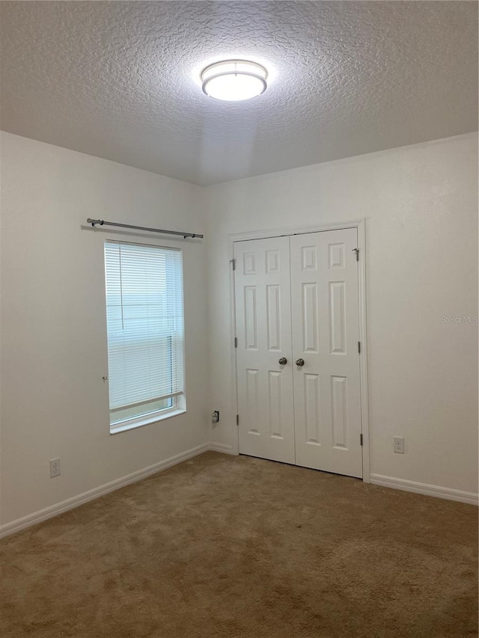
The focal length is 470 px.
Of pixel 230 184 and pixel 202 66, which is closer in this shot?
pixel 202 66

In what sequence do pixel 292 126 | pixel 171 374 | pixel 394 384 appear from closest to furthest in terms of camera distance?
1. pixel 292 126
2. pixel 394 384
3. pixel 171 374

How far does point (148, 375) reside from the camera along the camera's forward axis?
4066 mm

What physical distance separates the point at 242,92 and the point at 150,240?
1886 mm

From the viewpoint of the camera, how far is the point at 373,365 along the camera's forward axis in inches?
145

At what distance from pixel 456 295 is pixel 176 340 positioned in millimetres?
2369

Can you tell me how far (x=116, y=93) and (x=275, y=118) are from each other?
954 mm

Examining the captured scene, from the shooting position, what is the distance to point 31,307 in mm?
3148

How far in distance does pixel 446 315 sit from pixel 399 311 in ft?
1.09

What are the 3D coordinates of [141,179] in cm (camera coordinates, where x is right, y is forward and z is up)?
(-82, 396, 117)

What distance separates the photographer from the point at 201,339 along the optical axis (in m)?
4.59

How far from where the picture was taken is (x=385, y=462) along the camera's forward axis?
12.0 feet

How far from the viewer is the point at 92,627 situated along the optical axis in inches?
84.6

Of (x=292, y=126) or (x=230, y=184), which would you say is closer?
(x=292, y=126)

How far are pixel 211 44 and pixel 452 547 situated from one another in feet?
9.63

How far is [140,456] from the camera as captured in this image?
3.95 metres

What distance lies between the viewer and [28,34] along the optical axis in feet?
6.34

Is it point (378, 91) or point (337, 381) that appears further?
point (337, 381)

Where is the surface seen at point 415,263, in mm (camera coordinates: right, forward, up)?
(1292, 3469, 406)

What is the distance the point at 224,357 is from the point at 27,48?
303 cm

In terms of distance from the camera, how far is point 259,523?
310cm

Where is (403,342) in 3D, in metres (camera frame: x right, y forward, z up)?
(1.23, 3.54, -0.17)

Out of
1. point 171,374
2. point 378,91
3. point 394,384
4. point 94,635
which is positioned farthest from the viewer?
point 171,374
